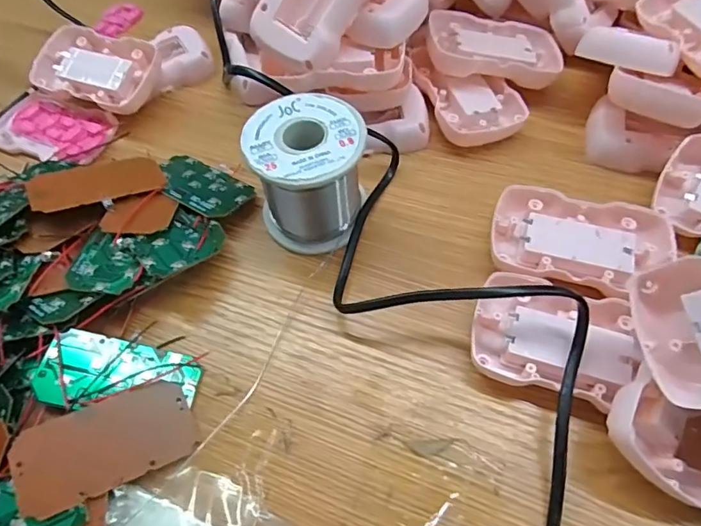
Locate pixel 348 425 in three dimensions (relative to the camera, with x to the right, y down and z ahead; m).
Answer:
(-0.001, 0.076, 0.241)

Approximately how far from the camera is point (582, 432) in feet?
0.780

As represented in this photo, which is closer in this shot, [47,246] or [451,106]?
[47,246]

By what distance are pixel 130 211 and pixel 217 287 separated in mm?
67

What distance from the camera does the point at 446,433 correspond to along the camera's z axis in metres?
0.237

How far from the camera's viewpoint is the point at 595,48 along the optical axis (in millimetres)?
300

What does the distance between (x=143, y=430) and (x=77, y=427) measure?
2.8 centimetres

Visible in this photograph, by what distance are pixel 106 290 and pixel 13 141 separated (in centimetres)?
18.0

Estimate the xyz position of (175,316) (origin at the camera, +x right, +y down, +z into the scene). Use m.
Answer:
(-0.096, 0.029, 0.275)

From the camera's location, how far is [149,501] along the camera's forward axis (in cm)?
22.3

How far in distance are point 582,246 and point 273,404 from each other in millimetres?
178

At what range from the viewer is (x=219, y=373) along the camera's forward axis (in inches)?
10.09

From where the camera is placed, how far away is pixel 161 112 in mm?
366

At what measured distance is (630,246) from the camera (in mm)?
264

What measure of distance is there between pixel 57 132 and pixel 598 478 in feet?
1.245

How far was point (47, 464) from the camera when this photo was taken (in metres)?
0.218

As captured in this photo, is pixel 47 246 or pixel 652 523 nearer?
pixel 652 523

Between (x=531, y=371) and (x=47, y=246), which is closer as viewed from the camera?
(x=531, y=371)

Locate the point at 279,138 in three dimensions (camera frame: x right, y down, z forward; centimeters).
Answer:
(-3.6, -6.3, 25.4)

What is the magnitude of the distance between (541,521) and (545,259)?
0.397ft

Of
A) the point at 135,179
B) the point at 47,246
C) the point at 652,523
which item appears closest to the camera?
the point at 652,523

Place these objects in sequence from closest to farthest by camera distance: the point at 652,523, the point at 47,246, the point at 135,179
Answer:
the point at 652,523, the point at 47,246, the point at 135,179

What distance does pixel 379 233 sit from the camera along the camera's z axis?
0.970 ft
